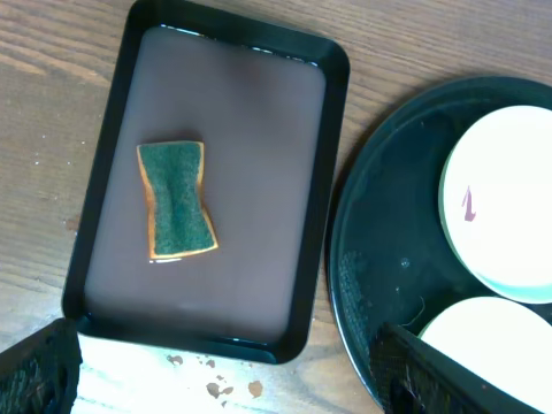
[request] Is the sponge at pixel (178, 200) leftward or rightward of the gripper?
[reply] Left
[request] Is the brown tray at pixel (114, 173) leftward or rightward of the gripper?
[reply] Left
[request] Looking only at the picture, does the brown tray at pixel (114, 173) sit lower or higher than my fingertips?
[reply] Higher
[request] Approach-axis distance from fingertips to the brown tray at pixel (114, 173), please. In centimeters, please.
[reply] 22.5 cm
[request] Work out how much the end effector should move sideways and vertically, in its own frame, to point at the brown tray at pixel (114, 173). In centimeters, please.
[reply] Left by 9.3 cm; down by 4.0 cm
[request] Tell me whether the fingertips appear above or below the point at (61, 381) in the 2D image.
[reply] Above
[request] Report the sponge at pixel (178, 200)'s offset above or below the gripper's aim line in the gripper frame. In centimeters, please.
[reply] Down by 5.4 cm
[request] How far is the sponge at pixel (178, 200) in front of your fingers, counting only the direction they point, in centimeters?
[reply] 19.9 cm
